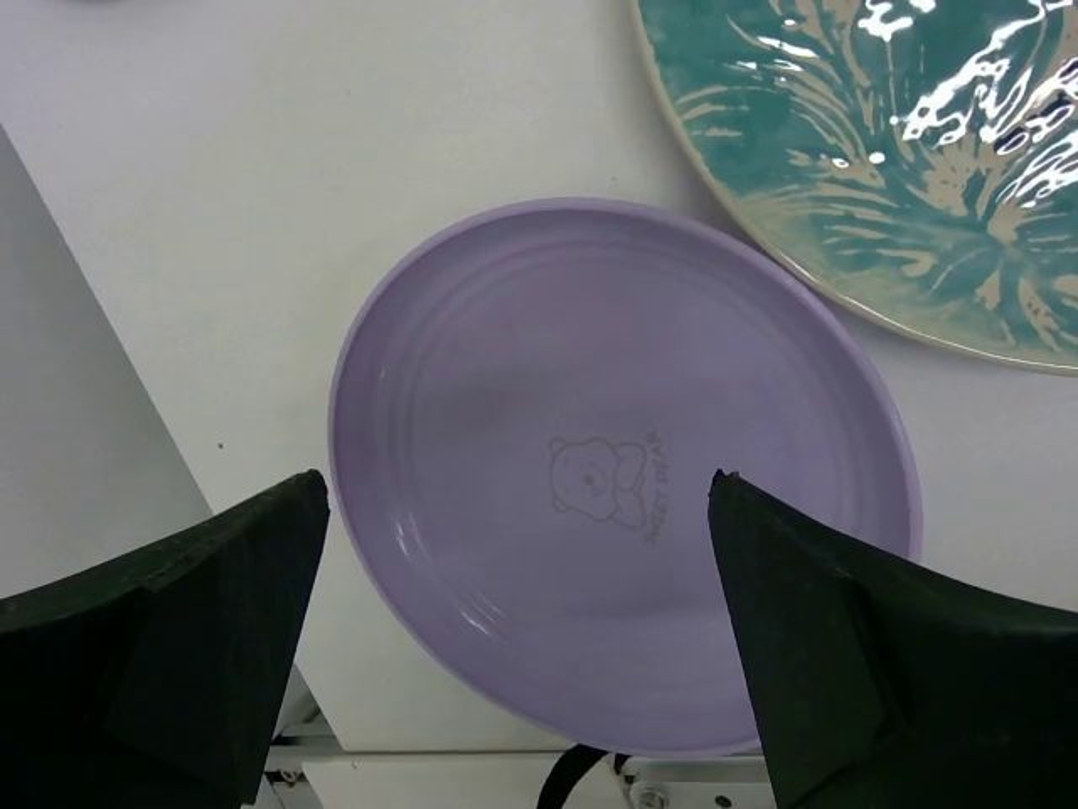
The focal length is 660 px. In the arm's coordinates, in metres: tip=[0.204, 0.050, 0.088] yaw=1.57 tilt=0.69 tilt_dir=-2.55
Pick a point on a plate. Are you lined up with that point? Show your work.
Plate: pixel (556, 371)
Where the gripper would land if lowered vertically: (628, 389)
Error right in the picture: about -0.026 m
Error up in the picture: about 0.004 m
Picture right, in the arm's axes = (cos(yaw), sin(yaw)) = (cos(1.57), sin(1.57)) = (0.001, 1.000)
Picture up, in the arm's axes = (-sin(yaw), cos(yaw)) = (-1.000, 0.001)
Move = error right * picture right + error up * picture up = -0.026 * (0.001, 1.000) + 0.004 * (-1.000, 0.001) = (-0.004, -0.026) m
Target = tip + move = (0.204, 0.050) + (-0.004, -0.026) = (0.200, 0.024) m
Distance to move = sqrt((-0.004)^2 + (-0.026)^2) = 0.026 m
Lined up (within 0.02 m)? 0.026 >= 0.02, so no
